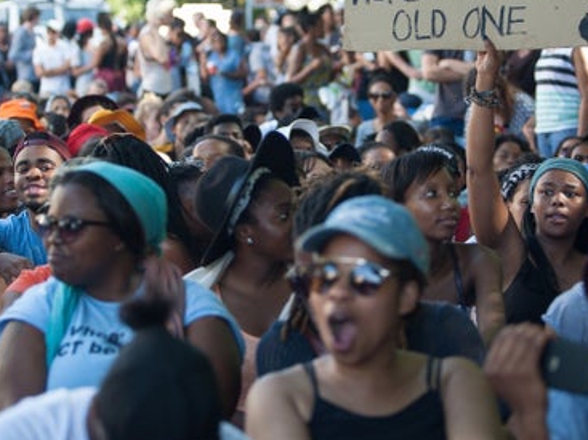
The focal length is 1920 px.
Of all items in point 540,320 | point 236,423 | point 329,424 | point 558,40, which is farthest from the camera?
point 558,40

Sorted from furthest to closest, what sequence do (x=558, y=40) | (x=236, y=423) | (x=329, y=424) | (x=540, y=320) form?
(x=558, y=40) > (x=540, y=320) > (x=236, y=423) > (x=329, y=424)

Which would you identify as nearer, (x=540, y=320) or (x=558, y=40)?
(x=540, y=320)

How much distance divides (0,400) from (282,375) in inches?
38.8

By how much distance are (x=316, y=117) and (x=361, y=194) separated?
7903 mm

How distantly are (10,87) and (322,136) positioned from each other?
552 inches

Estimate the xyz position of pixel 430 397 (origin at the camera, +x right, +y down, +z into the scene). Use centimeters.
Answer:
(35, 45, 493)

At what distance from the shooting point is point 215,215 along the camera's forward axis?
717cm

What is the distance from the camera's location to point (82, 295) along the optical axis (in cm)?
565

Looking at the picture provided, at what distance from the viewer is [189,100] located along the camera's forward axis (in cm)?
1544

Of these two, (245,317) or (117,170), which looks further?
(245,317)

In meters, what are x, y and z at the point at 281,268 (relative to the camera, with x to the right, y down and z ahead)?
(-0.05, 0.17, 6.89)

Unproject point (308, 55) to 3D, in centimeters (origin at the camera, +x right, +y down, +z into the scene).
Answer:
(16, -184, 2137)

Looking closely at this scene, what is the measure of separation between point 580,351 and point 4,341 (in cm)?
183

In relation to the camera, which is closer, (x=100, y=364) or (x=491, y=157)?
(x=100, y=364)

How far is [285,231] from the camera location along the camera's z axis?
22.3 feet

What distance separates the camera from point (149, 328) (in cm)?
419

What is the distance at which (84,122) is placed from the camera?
11874mm

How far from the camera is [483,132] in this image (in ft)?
24.6

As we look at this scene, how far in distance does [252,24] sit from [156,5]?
15457 mm

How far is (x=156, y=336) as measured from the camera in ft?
13.6

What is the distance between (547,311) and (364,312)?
2.23m

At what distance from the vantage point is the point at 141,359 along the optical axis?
408cm
